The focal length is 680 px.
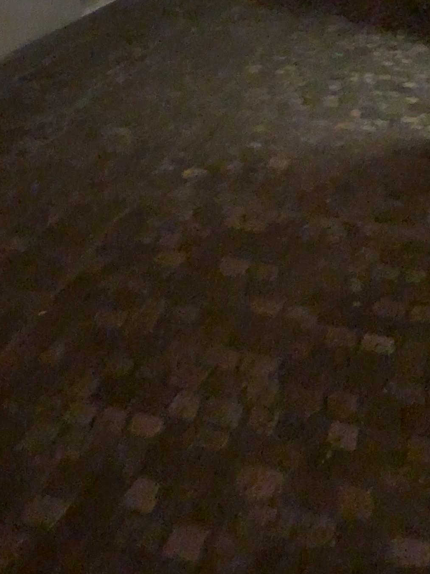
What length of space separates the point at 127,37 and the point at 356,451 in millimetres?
3869

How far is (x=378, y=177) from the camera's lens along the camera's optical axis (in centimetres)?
295

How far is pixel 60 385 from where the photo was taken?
5.88ft

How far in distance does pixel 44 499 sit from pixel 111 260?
1.00 meters

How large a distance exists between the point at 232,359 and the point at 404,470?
540 mm

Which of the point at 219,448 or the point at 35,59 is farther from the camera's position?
the point at 35,59

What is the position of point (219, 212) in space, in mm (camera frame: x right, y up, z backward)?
(18, 289, -2621)

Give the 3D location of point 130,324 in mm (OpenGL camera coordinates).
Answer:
(-251, -111, -2015)

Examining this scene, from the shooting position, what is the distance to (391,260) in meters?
2.38

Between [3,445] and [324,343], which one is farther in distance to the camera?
[324,343]

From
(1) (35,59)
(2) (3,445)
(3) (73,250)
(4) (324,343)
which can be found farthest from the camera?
(1) (35,59)

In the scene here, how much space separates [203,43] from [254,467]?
12.3 feet

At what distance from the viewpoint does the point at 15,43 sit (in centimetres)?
418

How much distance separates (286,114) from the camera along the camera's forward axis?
359cm

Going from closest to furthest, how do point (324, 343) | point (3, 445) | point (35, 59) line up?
point (3, 445) < point (324, 343) < point (35, 59)

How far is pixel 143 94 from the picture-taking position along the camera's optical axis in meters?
3.75

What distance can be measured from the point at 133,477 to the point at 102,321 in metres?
0.60

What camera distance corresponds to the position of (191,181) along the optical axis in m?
2.86

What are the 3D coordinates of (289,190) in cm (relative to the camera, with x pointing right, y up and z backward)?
(31, 40, -281)

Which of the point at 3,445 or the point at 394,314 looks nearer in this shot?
the point at 3,445

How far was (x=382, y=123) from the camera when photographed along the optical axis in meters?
3.54

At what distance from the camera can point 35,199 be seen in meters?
2.64

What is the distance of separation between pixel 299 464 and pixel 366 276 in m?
0.88
